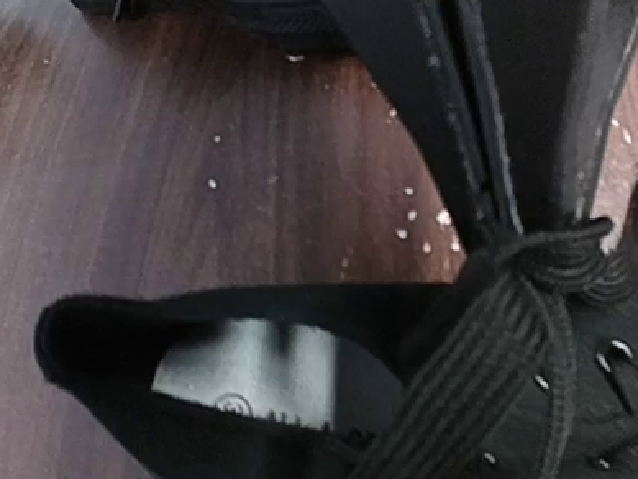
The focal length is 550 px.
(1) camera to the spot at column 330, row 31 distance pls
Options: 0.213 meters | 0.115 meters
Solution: 0.213 meters
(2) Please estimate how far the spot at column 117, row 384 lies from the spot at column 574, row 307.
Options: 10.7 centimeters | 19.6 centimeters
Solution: 10.7 centimeters
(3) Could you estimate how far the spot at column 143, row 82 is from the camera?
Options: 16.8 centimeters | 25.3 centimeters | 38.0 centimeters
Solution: 25.3 centimeters
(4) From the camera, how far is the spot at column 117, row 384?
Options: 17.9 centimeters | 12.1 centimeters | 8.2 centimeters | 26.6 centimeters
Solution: 12.1 centimeters
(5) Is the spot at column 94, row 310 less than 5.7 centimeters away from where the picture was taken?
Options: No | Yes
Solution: No
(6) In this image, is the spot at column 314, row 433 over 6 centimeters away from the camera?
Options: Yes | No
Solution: Yes
